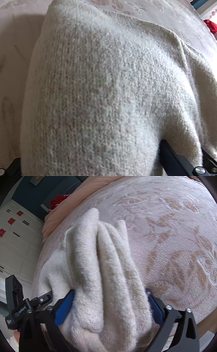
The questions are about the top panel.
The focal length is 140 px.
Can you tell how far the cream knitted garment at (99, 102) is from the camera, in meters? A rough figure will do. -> 0.07
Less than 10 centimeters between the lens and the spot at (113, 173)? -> yes
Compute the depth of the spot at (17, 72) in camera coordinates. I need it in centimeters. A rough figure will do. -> 11
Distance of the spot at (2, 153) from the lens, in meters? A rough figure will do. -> 0.08
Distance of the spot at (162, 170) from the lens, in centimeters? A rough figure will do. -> 9
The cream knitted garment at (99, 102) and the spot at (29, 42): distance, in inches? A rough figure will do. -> 5
